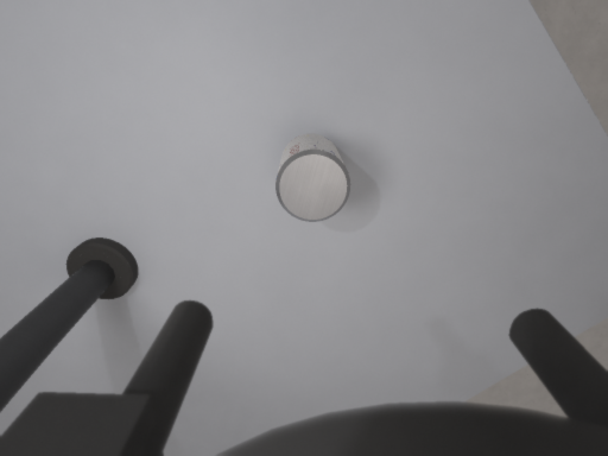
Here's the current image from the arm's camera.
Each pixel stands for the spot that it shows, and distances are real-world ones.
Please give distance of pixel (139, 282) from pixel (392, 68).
44.3cm.
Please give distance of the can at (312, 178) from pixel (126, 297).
36.1cm.
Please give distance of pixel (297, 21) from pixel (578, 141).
37.1cm.
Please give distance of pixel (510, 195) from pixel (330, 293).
27.8cm.
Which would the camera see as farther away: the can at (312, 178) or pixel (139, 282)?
Pixel (139, 282).
